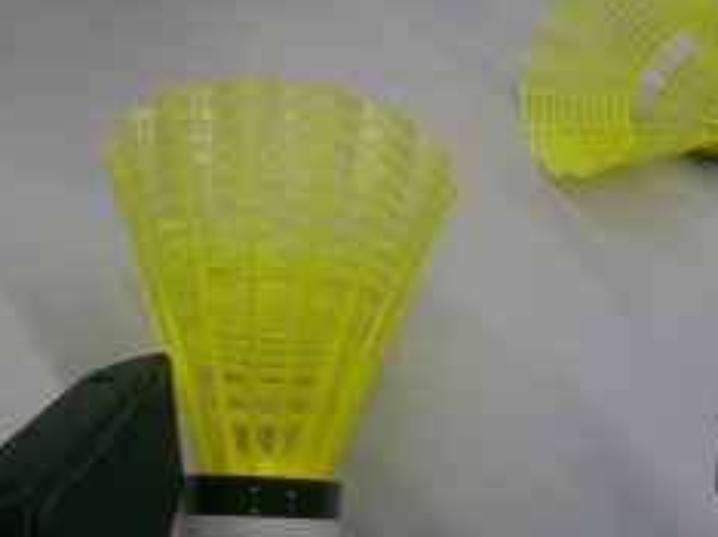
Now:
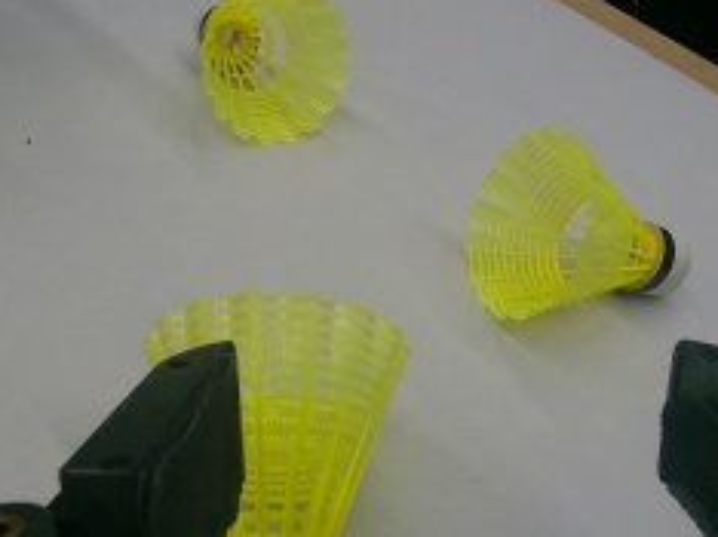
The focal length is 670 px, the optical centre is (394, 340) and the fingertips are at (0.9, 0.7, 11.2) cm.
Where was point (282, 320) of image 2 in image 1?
[288, 121]
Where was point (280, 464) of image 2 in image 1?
[279, 325]
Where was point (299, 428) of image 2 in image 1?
[305, 275]
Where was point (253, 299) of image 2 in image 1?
[246, 86]
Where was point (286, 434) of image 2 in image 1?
[288, 283]
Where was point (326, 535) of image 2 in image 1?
[335, 422]
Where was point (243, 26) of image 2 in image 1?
out of view
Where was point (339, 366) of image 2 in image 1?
[363, 195]
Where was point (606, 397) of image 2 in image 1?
[675, 280]
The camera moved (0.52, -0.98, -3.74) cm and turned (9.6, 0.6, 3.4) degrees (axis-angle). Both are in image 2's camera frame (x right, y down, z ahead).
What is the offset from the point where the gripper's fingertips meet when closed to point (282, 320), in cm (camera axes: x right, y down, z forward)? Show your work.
Match in image 1: (288, 121)
Lens distortion: small
Corrected for the turn = (288, 121) rotated by (-9.6, -0.6, -3.4) degrees = (276, 246)
Parallax in y = 246 - 320 = -74 px
Pixels from centre = 246 - 340 = -94 px
Depth = (focal length * move down - pixels from centre * move ahead) / parallax = (670 * (-0.98) - (-94) * (-3.74)) / (-74) = (-656.6 - 351.56) / (-74) = -1008.16 / (-74) = 13.6 cm
Right of the camera = (x - centre x) * depth / focal length = (282 - 394) * 13.6 / 670 = -2.3 cm
Down from the camera = (y - centre y) * depth / focal length = (320 - 340) * 13.6 / 670 = -0.4 cm
Offset = (right, down, depth) - fingertips = (-2.3, -0.4, 13.6) - (0.9, 0.7, 11.2) = (-3.2, -1.1, 2.4) cm
Would the fingertips close on that exact spot? no
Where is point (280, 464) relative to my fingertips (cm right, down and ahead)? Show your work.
Match in image 1: (279, 325)
Lens distortion: small
Corrected for the turn = (279, 325) rotated by (-9.6, -0.6, -3.4) degrees = (273, 445)
Parallax in y = 445 - 464 = -19 px
Pixels from centre = 445 - 340 = 105 px
Depth = (focal length * move down - pixels from centre * move ahead) / parallax = (670 * (-0.98) - 105 * (-3.74)) / (-19) = (-656.6 - (-392.7)) / (-19) = -263.9 / (-19) = 13.9 cm
Right of the camera = (x - centre x) * depth / focal length = (280 - 394) * 13.9 / 670 = -2.4 cm
Down from the camera = (y - centre y) * depth / focal length = (464 - 340) * 13.9 / 670 = 2.6 cm
Offset = (right, down, depth) - fingertips = (-2.4, 2.6, 13.9) - (0.9, 0.7, 11.2) = (-3.3, 1.9, 2.7) cm
Would the fingertips close on that exact spot? no
